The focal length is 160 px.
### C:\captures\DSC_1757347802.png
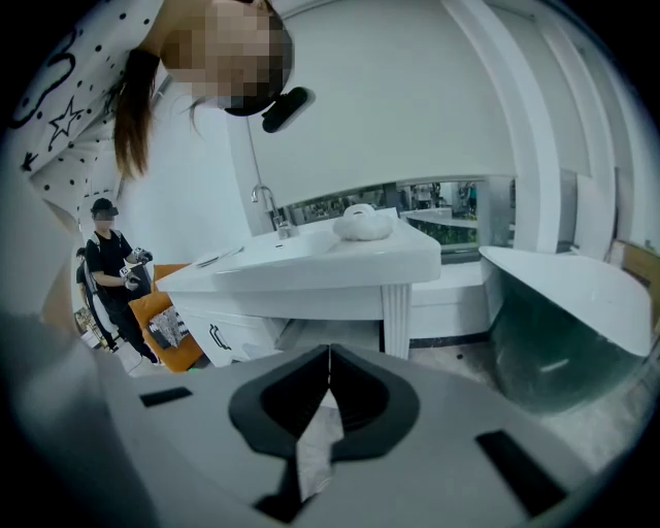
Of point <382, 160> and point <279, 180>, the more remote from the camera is point <279, 180>.
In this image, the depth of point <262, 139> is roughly 762 mm.
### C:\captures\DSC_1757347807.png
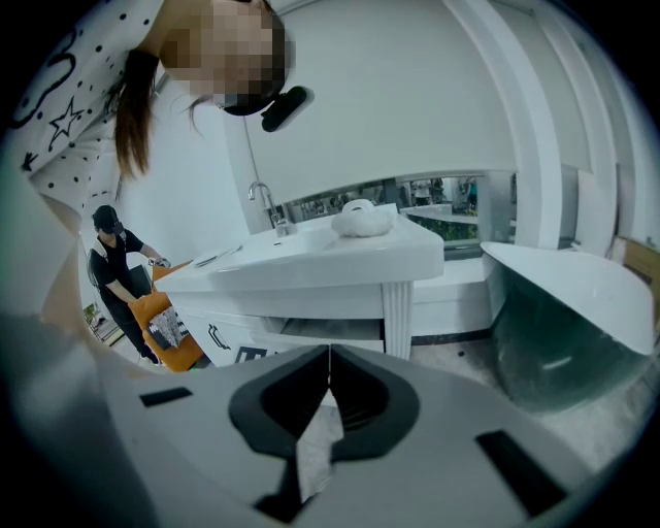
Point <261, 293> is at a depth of 308 mm.
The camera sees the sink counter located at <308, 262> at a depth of 211 mm.
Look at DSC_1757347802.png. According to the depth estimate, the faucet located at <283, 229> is 693 mm from the camera.
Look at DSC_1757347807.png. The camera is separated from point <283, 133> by 709 mm.
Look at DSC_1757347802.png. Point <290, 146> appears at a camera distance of 752 mm.
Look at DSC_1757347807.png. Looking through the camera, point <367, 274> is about 196 mm away.
